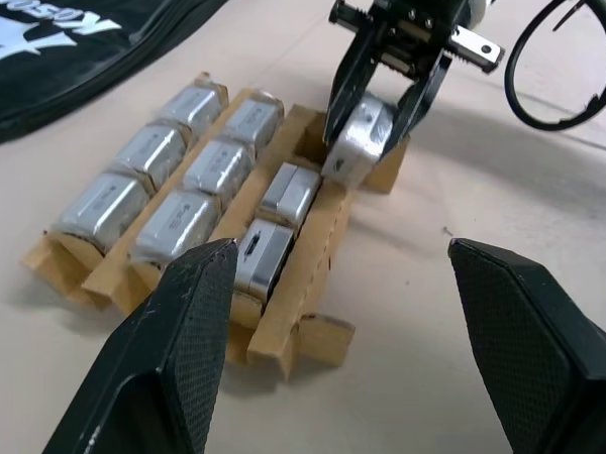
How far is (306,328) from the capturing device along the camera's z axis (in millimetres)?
179

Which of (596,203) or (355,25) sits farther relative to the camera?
(596,203)

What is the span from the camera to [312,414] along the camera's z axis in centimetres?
18.3

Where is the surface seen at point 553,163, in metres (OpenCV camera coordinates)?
(0.197, -0.050, 0.307)

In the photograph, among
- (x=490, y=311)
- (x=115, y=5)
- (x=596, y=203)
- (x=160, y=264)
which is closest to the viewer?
(x=490, y=311)

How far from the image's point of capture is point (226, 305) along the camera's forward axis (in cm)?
9.5

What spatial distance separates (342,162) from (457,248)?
0.112 metres

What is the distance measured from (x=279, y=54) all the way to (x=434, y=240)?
252mm

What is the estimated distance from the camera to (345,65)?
0.741ft

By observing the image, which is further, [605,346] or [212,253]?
[212,253]

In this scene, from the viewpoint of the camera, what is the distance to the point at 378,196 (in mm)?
275

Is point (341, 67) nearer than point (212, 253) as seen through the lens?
No

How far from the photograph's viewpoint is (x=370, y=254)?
245 mm

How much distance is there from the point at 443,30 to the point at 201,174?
14.9cm

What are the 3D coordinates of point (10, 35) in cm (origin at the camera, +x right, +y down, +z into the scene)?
(-24.8, -16.3, 33.6)

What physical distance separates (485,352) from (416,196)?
0.203 metres

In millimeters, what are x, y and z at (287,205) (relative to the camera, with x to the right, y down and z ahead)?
(-8, -11, 206)

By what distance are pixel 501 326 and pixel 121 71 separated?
36.8cm

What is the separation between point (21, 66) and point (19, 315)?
0.212 metres

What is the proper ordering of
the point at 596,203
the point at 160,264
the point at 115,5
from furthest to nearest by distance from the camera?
the point at 115,5 → the point at 596,203 → the point at 160,264

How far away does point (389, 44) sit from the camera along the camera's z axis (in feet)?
0.763

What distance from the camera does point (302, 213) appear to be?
0.676 ft

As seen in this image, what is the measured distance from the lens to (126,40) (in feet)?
1.146
